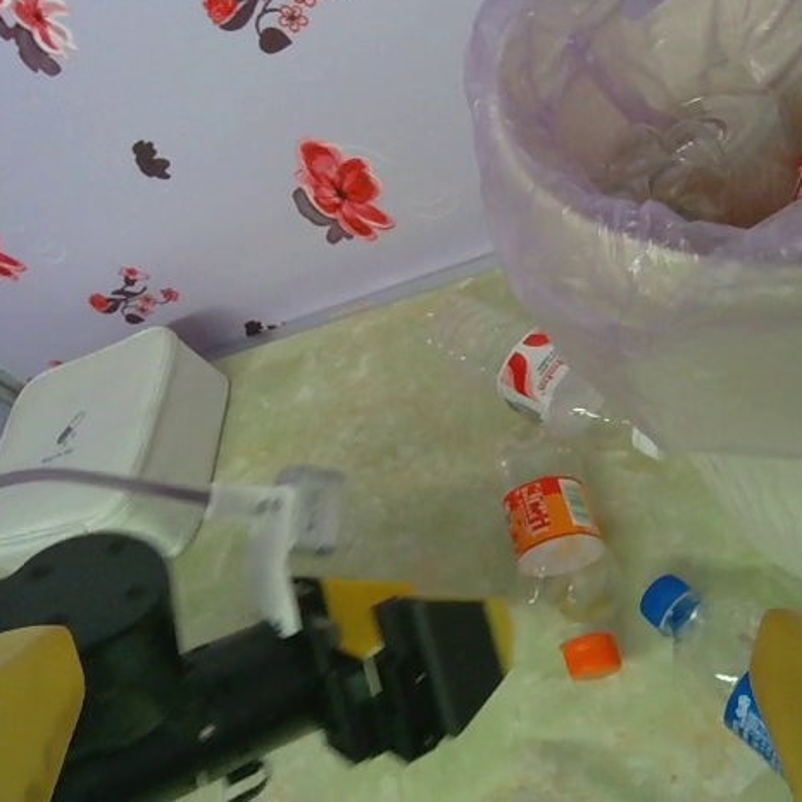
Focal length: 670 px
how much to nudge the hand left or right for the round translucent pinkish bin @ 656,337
6.2 centimetres to the right
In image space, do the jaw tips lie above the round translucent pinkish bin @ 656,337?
no
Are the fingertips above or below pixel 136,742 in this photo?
above
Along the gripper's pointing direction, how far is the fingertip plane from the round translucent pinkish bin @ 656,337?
8.9 centimetres
